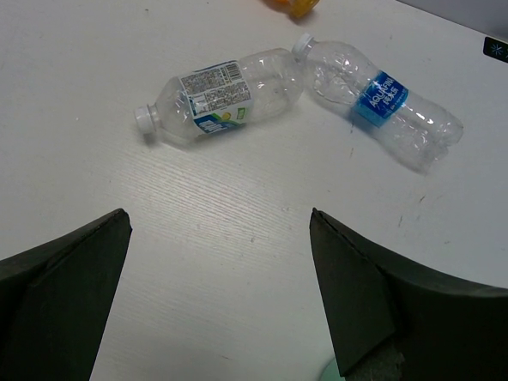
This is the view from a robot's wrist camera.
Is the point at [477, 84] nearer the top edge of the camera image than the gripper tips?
Yes.

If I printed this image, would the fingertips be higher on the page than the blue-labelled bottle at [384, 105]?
No.

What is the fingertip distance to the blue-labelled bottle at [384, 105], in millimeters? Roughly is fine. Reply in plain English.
The gap between the jaw tips and the blue-labelled bottle at [384, 105] is about 322 millimetres.

